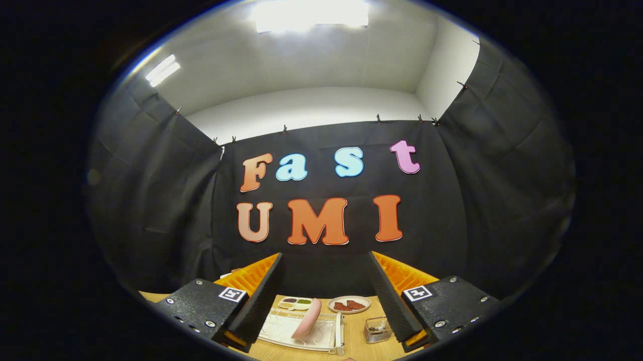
How far is the surface at column 285, row 114 from the surface at column 363, row 258 (cm)? Roughly is fine. Write numbers in words.
one hundred ninety-three centimetres

Next: depth of the surface at column 285, row 114 minus depth of the surface at column 363, row 258. Measure in cm. Roughly is fine. Write numbers in words.
one hundred seven centimetres

Work out whether the surface at column 451, row 132 or the surface at column 374, row 246 is the more distant one.
the surface at column 451, row 132

Which one is more distant from the lens: the surface at column 264, row 208 or the surface at column 413, row 97?
the surface at column 413, row 97

how far away is the surface at column 451, row 162 from the camera in this shot
Measure in cm. Roughly is fine. Write numbers in words.
eighty-nine centimetres

Distance between the surface at column 451, row 132 and the surface at column 451, row 162 please
Measure in cm. Roughly is fine. Write numbers in words.
twenty-nine centimetres

